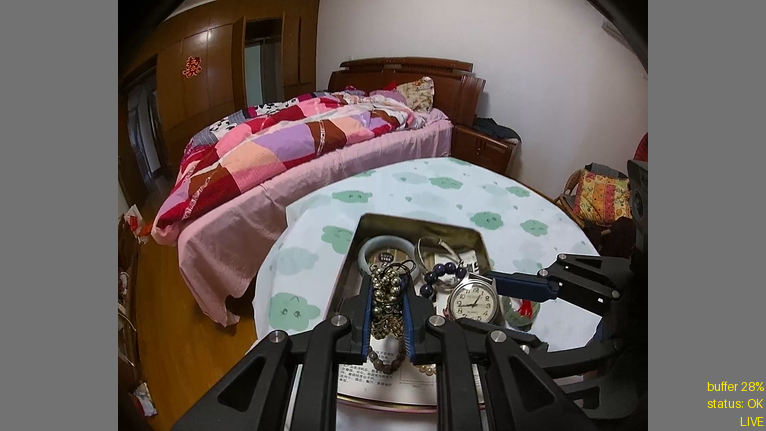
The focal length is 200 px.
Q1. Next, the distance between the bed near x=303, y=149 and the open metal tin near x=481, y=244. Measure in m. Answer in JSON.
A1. {"value_m": 0.773}

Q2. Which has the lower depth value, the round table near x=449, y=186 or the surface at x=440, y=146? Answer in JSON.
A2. {"value": "round table near x=449, y=186"}

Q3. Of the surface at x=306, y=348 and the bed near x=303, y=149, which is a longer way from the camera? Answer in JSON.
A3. {"value": "bed near x=303, y=149"}

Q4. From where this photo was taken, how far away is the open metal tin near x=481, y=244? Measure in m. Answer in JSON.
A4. {"value_m": 0.218}

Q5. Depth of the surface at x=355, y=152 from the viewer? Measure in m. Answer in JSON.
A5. {"value_m": 0.906}

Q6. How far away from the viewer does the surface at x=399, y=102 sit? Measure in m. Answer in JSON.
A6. {"value_m": 1.296}

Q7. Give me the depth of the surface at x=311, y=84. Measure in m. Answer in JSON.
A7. {"value_m": 2.593}

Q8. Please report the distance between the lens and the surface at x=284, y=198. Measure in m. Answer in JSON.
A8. {"value_m": 0.684}

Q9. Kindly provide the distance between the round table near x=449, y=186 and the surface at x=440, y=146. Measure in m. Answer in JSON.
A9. {"value_m": 1.219}

